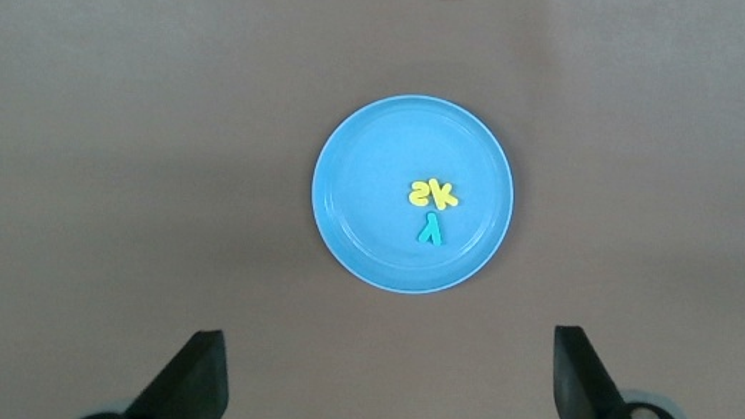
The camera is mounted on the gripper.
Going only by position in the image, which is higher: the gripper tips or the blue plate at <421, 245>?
the blue plate at <421, 245>
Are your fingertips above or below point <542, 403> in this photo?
above
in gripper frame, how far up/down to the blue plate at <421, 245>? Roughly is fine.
down by 9 centimeters
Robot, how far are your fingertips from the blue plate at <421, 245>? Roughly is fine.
41 centimeters
